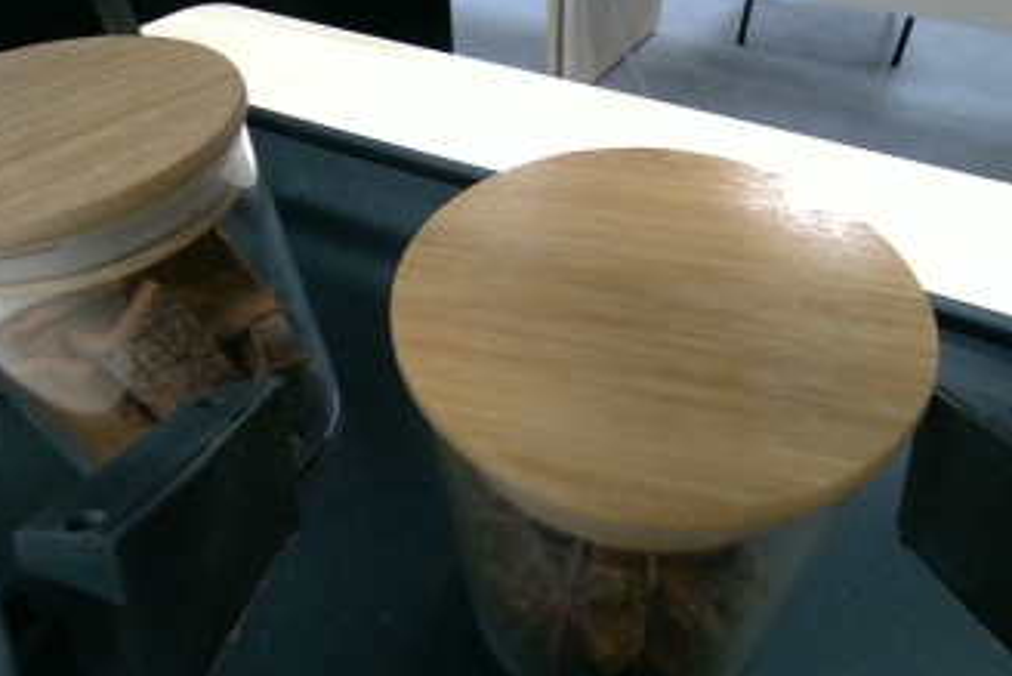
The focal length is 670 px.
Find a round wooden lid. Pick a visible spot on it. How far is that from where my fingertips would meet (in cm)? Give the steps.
Where the fingertips would meet: pixel (585, 397), depth ≈ 11.2 cm
Round wooden lid: pixel (667, 338), depth ≈ 7.9 cm
Forward = object depth − fingertip depth = 7.9 − 11.2 = -3.3 cm
Right of the fingertips ≈ 0.7 cm
Down from the fingertips ≈ -0.9 cm
Total distance = √(forward² + right² + down²) = √((-3.3)² + 0.7² + (-0.9)²) = 3.5 cm
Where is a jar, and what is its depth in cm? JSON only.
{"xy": [81, 233], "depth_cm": 10.0}
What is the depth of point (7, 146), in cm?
10.8
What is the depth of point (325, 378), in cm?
17.1
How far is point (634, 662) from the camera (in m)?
0.101
